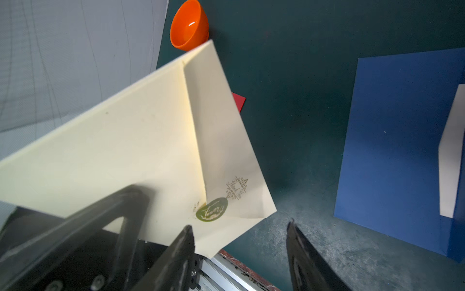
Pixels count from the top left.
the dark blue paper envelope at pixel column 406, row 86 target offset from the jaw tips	right: 0.215 m, then up: 0.055 m, then forward: 0.156 m
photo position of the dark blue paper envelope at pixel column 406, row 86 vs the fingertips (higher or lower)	higher
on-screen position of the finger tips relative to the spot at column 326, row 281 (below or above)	above
